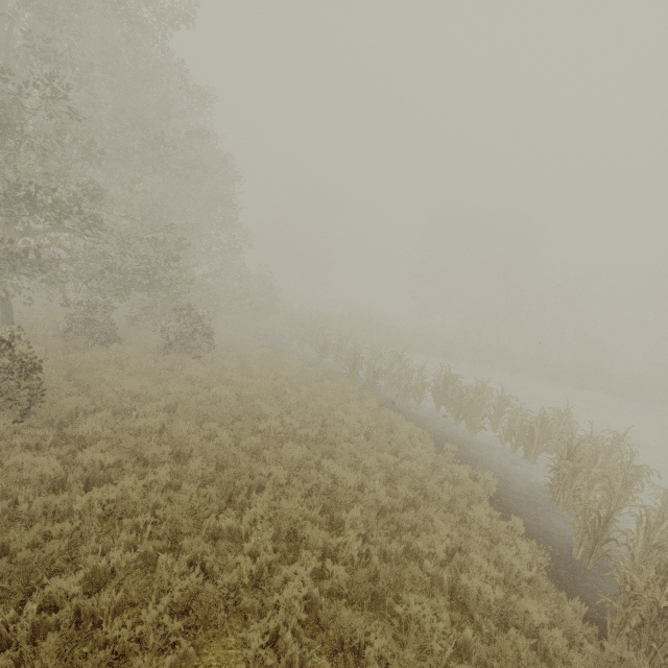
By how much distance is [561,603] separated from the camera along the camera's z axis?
5488 millimetres

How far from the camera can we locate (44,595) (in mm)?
4086

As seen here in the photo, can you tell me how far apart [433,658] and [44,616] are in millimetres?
4704

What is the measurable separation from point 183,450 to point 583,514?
346 inches

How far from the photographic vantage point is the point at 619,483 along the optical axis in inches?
335

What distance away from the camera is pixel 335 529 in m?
6.53

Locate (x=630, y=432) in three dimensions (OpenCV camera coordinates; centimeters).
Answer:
(1531, 508, 1722)

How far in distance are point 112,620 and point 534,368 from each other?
27945mm

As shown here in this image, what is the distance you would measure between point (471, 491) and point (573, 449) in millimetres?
2898

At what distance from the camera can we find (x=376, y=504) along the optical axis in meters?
6.87

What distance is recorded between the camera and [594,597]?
19.9 ft

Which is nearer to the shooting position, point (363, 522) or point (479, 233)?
point (363, 522)

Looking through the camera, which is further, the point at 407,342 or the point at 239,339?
the point at 407,342

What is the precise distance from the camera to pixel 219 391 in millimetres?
10789

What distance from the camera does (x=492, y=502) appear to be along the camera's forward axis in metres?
8.41

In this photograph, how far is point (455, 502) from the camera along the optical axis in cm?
770

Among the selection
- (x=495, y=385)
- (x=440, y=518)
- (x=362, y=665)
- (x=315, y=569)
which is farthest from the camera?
(x=495, y=385)

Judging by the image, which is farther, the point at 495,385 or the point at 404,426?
the point at 495,385

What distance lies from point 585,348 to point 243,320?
106 feet

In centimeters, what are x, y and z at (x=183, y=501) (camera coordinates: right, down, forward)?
(-279, 310, 618)

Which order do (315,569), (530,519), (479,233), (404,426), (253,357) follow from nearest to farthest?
(315,569)
(530,519)
(404,426)
(253,357)
(479,233)

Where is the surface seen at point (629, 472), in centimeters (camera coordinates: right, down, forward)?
(755, 353, 852)
